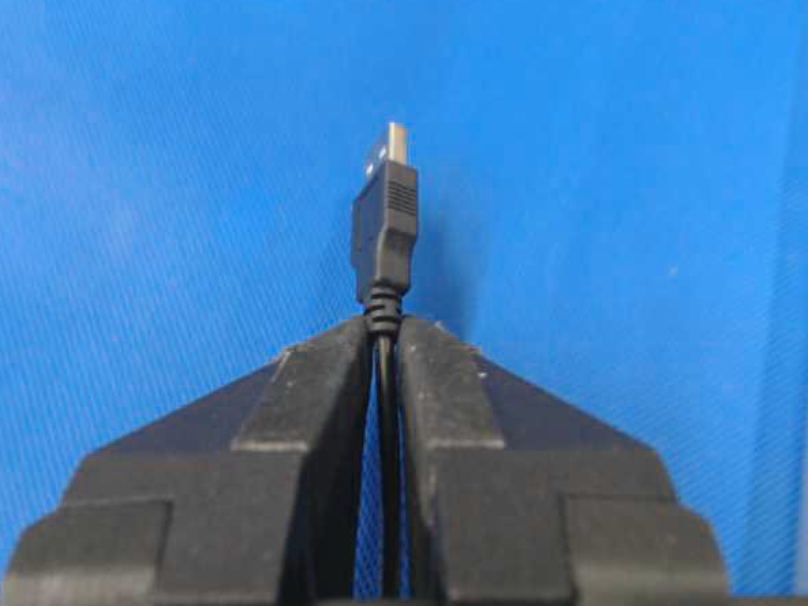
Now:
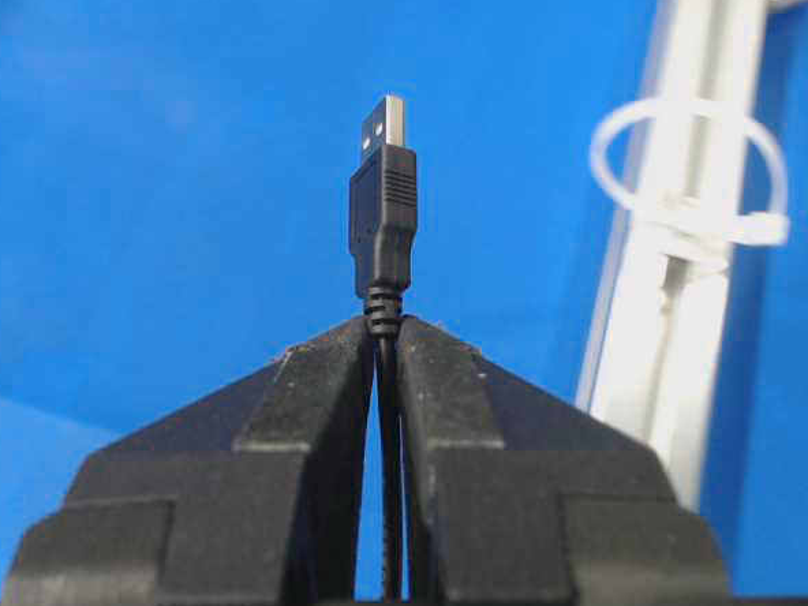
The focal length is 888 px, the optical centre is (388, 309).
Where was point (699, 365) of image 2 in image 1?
out of view
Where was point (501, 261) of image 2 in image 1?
hidden
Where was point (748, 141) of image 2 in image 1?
out of view
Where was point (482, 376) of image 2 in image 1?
on the gripper
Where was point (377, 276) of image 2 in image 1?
moved
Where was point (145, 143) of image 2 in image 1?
[48, 264]
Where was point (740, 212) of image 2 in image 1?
out of view
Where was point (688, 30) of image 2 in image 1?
out of view
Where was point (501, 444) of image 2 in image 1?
on the gripper
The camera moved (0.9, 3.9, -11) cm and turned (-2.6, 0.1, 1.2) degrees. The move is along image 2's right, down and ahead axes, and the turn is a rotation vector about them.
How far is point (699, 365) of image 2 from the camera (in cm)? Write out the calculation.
Match in image 1: out of view, so can't triangulate
Depth by eye ~ 23.9 cm
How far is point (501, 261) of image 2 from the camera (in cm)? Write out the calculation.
Match in image 1: hidden, so can't triangulate
Depth by eye ~ 28.1 cm
